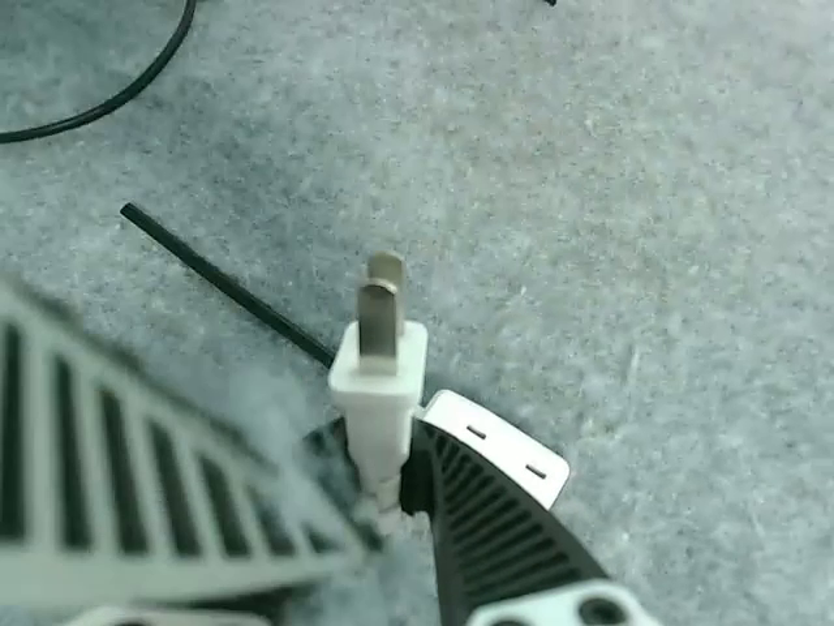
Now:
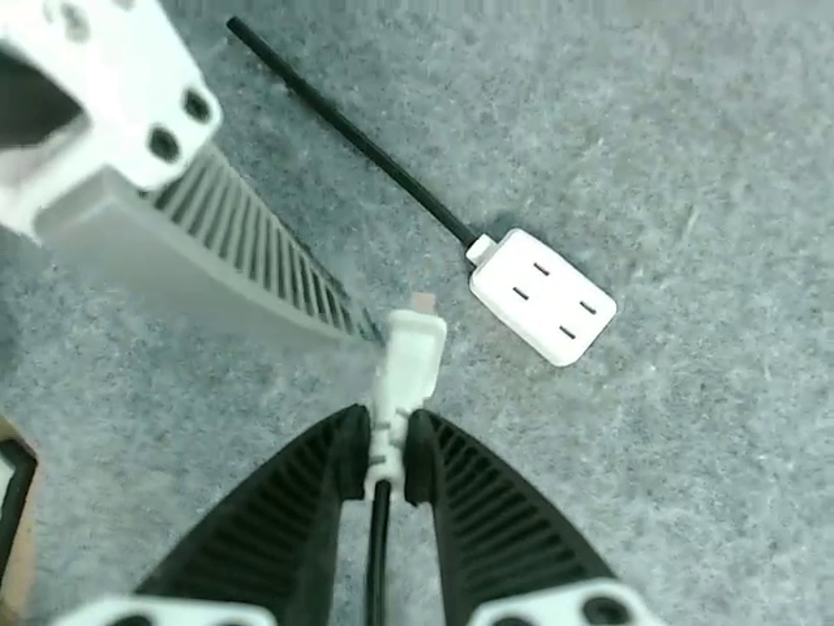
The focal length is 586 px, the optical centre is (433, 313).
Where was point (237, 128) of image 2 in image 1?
[128, 312]
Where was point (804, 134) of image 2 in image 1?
[727, 265]
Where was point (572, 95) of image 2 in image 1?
[487, 249]
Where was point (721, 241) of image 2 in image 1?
[670, 380]
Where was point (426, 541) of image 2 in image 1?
out of view
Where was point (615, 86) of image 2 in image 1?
[530, 236]
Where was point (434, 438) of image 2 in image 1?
on the gripper
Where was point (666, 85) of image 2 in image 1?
[580, 231]
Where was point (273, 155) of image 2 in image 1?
[167, 338]
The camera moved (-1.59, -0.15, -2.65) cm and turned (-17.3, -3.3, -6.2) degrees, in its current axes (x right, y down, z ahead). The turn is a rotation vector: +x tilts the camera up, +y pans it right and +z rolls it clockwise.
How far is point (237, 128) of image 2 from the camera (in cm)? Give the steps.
In image 1: (128, 312)
Lens distortion: small
With the camera's turn undone = (128, 312) rotated by (17.3, 3.3, 6.2) degrees = (166, 99)
Parallax in x = 166 − 237 = -71 px
Pixels from centre = 166 − 433 = -267 px
Depth = (focal length × move right − pixels from centre × move ahead) / parallax = (586 × (-1.59) − (-267) × (-2.65)) / (-71) = (-931.74 − 707.55) / (-71) = -1639.29 / (-71) = 23.1 cm
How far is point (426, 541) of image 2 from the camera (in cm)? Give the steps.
In image 1: out of view, so can't triangulate
Depth by eye ≈ 22.0 cm
